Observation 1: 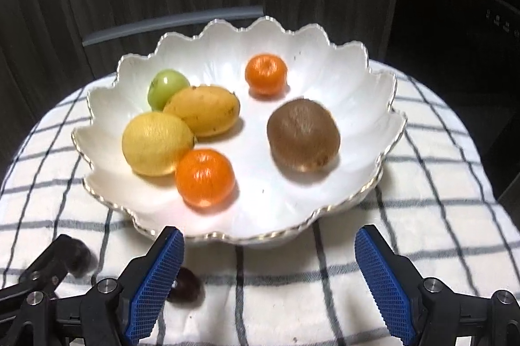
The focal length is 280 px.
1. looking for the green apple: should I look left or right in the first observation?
Left
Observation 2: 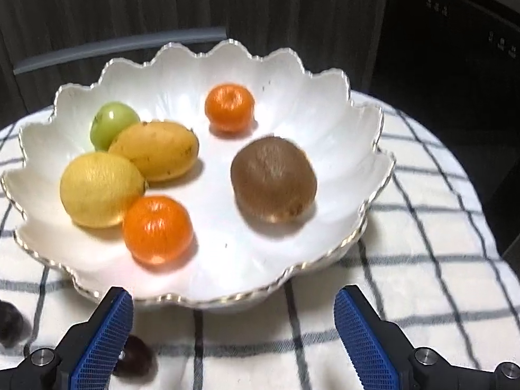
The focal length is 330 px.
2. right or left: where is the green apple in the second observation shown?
Left
